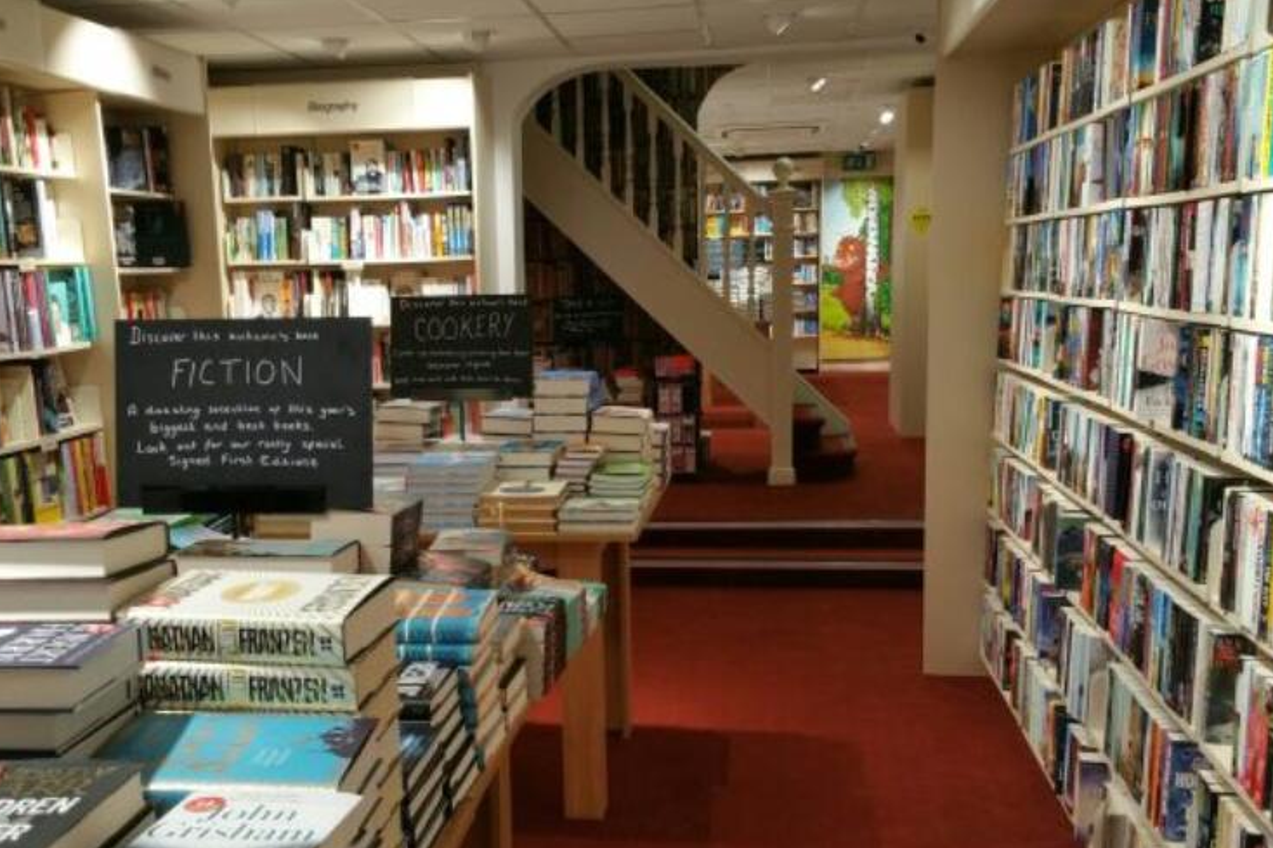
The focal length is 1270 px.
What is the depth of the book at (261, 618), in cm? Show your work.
Endpoints: (126, 611), (395, 622)
Physical size: about 31.4 cm
Size in pixels = sqrt((395 - 126)^2 + (622 - 611)^2) = 269 px
Depth = focal length * physical size / size in pixels = 1270 * 31.4 / 269 = 148.2 cm
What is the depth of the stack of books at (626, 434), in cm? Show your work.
Endpoints: (589, 433), (655, 433)
Physical size: about 23.2 cm
Size in pixels = 655 - 589 = 66 px
Depth = focal length * physical size / size in pixels = 1270 * 23.2 / 66 = 446.4 cm
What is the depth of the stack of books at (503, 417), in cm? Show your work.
Endpoints: (480, 419), (533, 419)
Physical size: about 18.8 cm
Size in pixels = 533 - 480 = 53 px
Depth = focal length * physical size / size in pixels = 1270 * 18.8 / 53 = 450.5 cm
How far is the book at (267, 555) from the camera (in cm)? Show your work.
Endpoints: (175, 553), (362, 556)
Physical size: about 27.8 cm
Size in pixels = sqrt((362 - 175)^2 + (556 - 553)^2) = 187 px
Depth = focal length * physical size / size in pixels = 1270 * 27.8 / 187 = 188.8 cm
